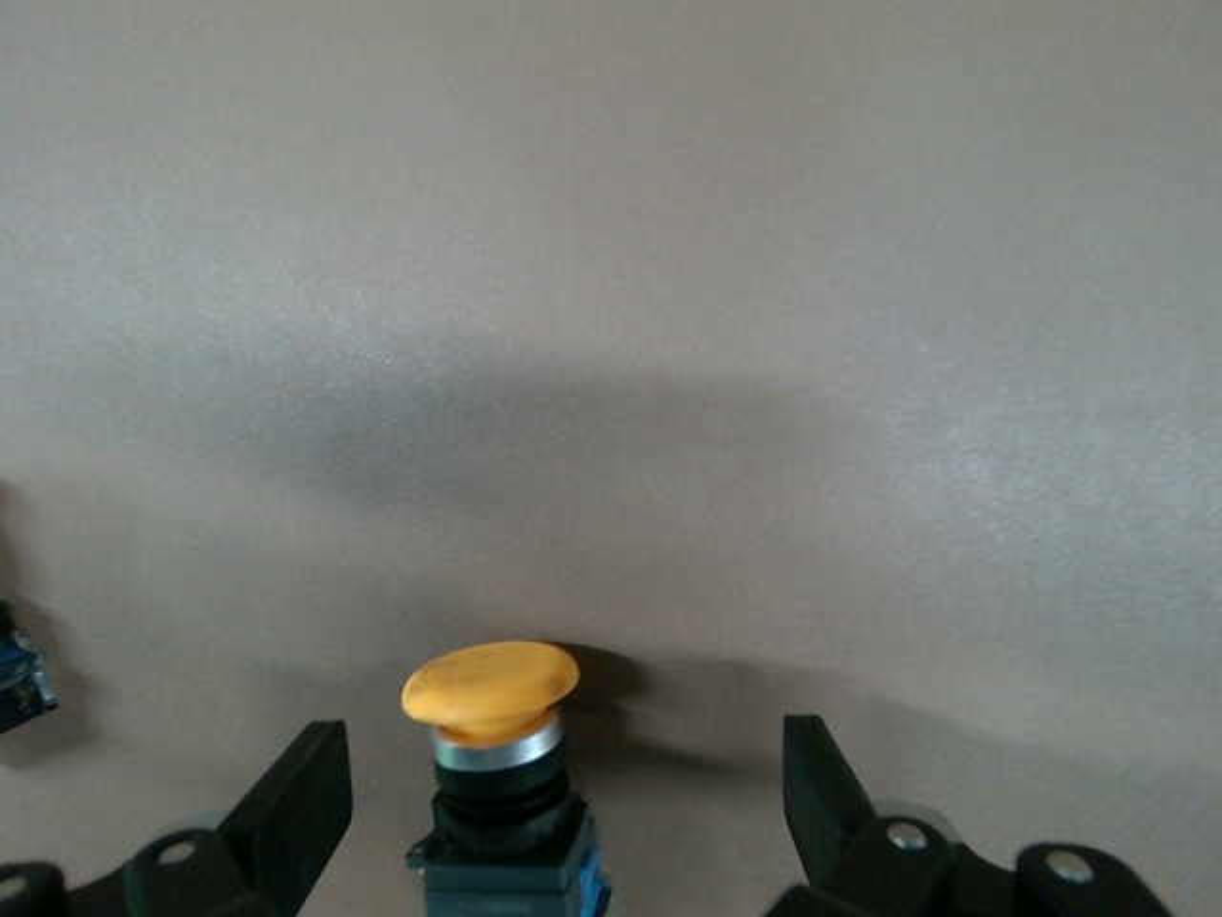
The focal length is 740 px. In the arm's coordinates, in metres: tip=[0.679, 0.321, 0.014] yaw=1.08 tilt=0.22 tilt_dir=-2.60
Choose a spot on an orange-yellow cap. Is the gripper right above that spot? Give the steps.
Orange-yellow cap: pixel (491, 682)
Spot straight below the gripper: (566, 730)
Gap right in the image ≈ -0.013 m
Gap up in the image ≈ 0.012 m
Image right, in the arm's axes = (cos(yaw), sin(yaw)) = (cos(1.08), sin(1.08)) = (0.471, 0.882)
Image up, in the arm's axes = (-sin(yaw), cos(yaw)) = (-0.882, 0.471)
Move = gap right × image right + gap up × image up = -0.013 × (0.471, 0.882) + 0.012 × (-0.882, 0.471) = (-0.017, -0.006) m
New position = tip + move = (0.679, 0.321) + (-0.017, -0.006) = (0.662, 0.315) m
Length of the move = √((-0.017)² + (-0.006)²) = 0.018 m
Lined up (within 0.02 m)? 0.018 < 0.02, so yes
